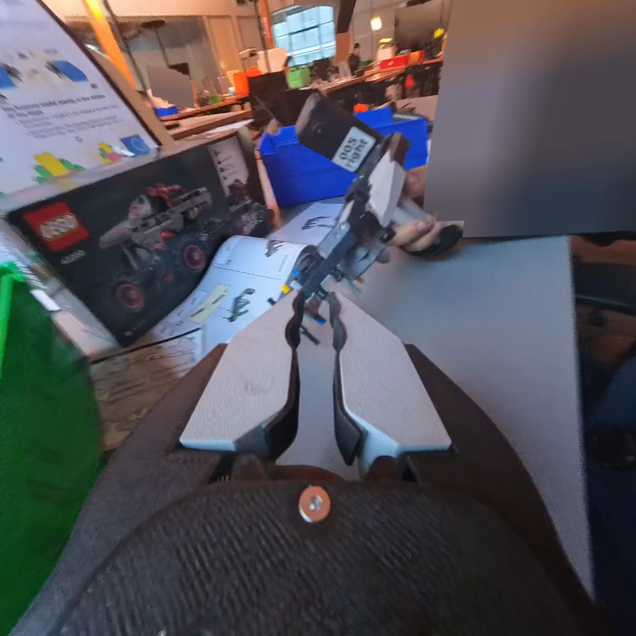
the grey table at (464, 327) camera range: 232 millimeters
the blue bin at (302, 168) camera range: 468 millimeters
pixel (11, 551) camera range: 83 millimeters
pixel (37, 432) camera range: 129 millimeters
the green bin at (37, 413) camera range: 138 millimeters
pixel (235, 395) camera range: 75 millimeters
